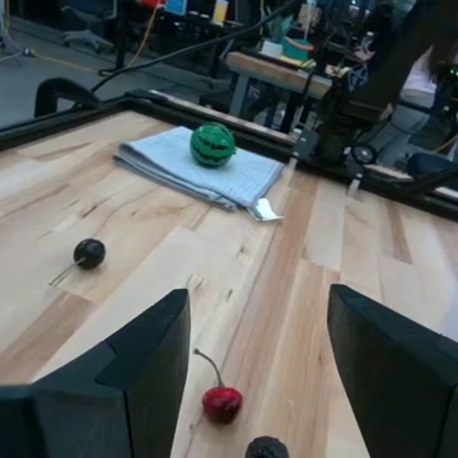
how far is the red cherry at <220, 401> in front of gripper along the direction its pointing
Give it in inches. roughly 3.8 inches
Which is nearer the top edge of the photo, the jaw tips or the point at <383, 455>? the jaw tips
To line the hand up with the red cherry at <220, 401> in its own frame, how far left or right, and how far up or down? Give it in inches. 0.4 inches left; 4.7 inches down
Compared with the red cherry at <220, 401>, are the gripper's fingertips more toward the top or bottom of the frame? top
